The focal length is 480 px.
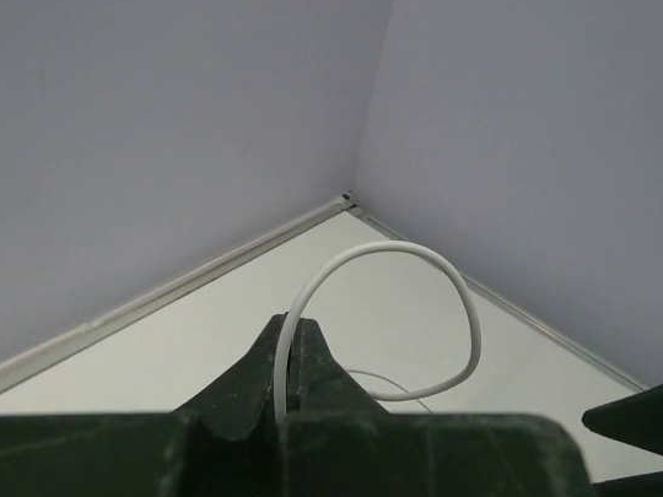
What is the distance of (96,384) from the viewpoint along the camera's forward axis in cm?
55.3

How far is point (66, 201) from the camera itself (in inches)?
20.20

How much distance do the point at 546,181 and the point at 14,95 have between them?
66.7 centimetres

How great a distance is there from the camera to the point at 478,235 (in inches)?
32.50

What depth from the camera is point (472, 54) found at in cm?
71.4

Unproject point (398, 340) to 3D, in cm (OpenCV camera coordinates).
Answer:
(9.5, 13.1, 68.0)

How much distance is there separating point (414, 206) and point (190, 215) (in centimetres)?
41.2

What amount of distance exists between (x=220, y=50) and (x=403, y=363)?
1.498 ft

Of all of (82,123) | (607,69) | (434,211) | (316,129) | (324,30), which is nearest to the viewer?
(82,123)

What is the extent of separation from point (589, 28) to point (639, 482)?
0.553 meters

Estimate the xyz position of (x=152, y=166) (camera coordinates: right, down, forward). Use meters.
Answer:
(-0.216, -0.099, 0.576)

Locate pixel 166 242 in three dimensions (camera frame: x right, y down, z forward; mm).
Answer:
(-230, -8, 663)

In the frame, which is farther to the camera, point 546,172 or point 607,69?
point 546,172

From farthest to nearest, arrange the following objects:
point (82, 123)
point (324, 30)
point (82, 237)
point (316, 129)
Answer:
point (316, 129)
point (324, 30)
point (82, 237)
point (82, 123)

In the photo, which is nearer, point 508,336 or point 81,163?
point 81,163

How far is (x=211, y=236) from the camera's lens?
2.396ft

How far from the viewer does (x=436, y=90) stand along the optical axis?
0.773 metres

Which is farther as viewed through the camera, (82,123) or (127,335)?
(127,335)

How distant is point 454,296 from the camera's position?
772mm

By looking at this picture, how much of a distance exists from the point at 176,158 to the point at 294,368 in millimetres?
551

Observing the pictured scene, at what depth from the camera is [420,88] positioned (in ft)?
2.590

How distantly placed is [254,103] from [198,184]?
13.3 cm

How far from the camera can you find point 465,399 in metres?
0.620
